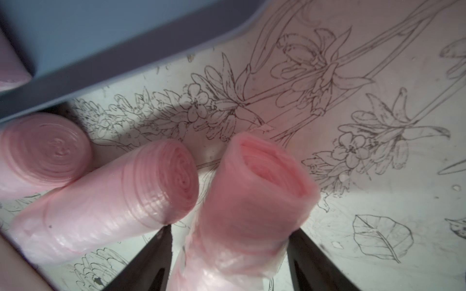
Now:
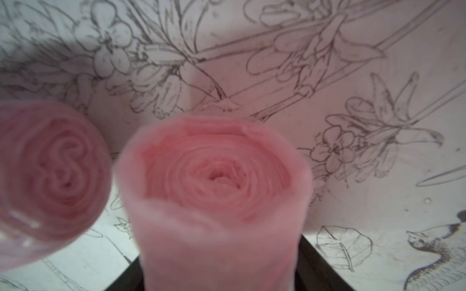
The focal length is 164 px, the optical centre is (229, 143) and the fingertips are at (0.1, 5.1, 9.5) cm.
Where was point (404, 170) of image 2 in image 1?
[420, 161]
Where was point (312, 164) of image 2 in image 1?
[334, 163]
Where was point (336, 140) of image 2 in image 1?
[350, 142]
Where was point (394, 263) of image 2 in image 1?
[443, 254]
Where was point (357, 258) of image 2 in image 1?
[400, 248]
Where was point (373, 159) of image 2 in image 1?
[387, 154]
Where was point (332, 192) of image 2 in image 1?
[357, 184]
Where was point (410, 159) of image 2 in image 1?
[423, 151]
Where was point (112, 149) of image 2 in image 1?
[196, 163]
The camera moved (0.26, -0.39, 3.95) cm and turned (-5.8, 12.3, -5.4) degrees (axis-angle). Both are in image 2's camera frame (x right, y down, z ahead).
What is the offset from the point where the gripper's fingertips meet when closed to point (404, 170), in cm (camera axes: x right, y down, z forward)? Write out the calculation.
Match in image 1: (420, 161)
Lens distortion: small
With the camera's turn undone = (420, 161) rotated by (5.8, -12.3, 5.4) degrees = (350, 156)
Parallax in x = 350 - 404 = -54 px
Pixels from centre = 350 - 229 = 121 px
Depth = (focal length * move right - pixels from centre * move ahead) / parallax = (164 * 0.26 - 121 * 3.95) / (-54) = (42.64 - 477.95) / (-54) = -435.31 / (-54) = 8.1 cm
Right of the camera = (x - centre x) * depth / focal length = (404 - 229) * 8.1 / 164 = 8.6 cm
Down from the camera = (y - centre y) * depth / focal length = (170 - 143) * 8.1 / 164 = 1.3 cm
Offset = (right, down, depth) - fingertips = (8.6, 1.3, 8.1) - (0.1, 5.1, 9.5) = (8.5, -3.8, -1.4) cm
Between the fingers? no
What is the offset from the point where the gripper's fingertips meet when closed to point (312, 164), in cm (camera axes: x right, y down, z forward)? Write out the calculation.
Match in image 1: (334, 163)
Lens distortion: small
With the camera's turn undone = (334, 163) rotated by (5.8, -12.3, 5.4) degrees = (288, 152)
Parallax in x = 288 - 312 = -24 px
Pixels from centre = 288 - 229 = 59 px
Depth = (focal length * move right - pixels from centre * move ahead) / parallax = (164 * 0.26 - 59 * 3.95) / (-24) = (42.64 - 233.05) / (-24) = -190.41 / (-24) = 7.9 cm
Right of the camera = (x - centre x) * depth / focal length = (312 - 229) * 7.9 / 164 = 4.0 cm
Down from the camera = (y - centre y) * depth / focal length = (164 - 143) * 7.9 / 164 = 1.0 cm
Offset = (right, down, depth) - fingertips = (4.0, 1.0, 7.9) - (0.1, 5.1, 9.5) = (3.9, -4.1, -1.6) cm
Between the fingers? no
